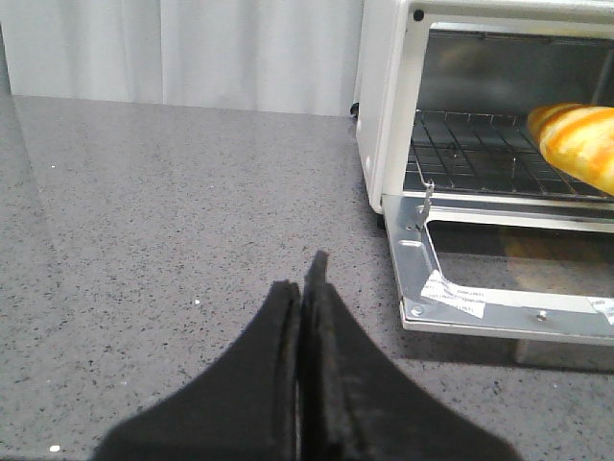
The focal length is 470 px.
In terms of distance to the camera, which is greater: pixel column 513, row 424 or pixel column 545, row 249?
Pixel column 545, row 249.

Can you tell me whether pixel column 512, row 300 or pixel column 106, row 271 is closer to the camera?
Pixel column 512, row 300.

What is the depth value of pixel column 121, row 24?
About 0.725 meters.

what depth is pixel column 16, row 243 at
About 0.389 meters.

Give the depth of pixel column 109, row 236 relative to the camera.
About 0.405 meters.

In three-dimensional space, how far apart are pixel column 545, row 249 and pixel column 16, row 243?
About 0.451 meters.

